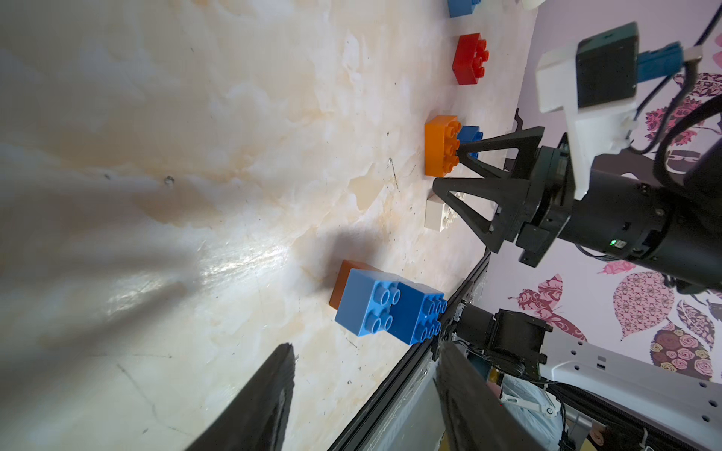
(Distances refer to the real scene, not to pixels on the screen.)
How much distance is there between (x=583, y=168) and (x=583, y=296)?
0.624 m

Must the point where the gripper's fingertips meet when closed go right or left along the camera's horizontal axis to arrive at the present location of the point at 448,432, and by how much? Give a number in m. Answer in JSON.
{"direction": "right", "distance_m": 0.028}

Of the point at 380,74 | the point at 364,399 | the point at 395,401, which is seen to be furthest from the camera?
the point at 395,401

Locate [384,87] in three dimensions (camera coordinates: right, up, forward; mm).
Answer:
(14, 80, 168)

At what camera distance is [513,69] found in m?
0.457

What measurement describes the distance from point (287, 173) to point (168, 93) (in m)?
0.052

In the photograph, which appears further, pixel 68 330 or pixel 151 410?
pixel 151 410

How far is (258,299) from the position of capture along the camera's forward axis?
12.5 centimetres

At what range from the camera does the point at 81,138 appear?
2.67 inches

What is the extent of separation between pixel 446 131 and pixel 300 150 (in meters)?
0.155

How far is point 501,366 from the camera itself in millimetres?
402

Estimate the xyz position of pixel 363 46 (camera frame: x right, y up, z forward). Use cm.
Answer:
(0.0, 9.1, 14.4)

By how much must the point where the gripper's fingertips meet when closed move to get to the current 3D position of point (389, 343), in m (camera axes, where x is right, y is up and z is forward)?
(0.029, -0.079, 0.180)

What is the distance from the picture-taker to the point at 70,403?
7.8cm

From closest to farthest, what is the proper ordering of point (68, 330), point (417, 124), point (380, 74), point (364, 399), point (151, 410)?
point (68, 330)
point (151, 410)
point (380, 74)
point (417, 124)
point (364, 399)

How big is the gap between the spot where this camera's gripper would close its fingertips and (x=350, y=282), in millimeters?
54

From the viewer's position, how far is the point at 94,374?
0.265 feet

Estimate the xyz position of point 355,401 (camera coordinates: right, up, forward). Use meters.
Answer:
(-0.007, -0.165, 0.241)

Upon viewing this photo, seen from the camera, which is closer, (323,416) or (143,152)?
(143,152)

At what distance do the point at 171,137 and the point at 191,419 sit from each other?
0.368ft

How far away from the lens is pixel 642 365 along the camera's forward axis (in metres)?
0.338

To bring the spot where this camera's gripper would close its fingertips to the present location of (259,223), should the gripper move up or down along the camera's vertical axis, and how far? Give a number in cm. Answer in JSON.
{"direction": "up", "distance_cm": 4.8}

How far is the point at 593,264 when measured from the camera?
0.586 metres

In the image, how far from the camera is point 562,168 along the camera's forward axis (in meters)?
0.190

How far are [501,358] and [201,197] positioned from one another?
46.9 cm

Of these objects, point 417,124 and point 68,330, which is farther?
point 417,124

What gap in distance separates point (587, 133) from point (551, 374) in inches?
14.30
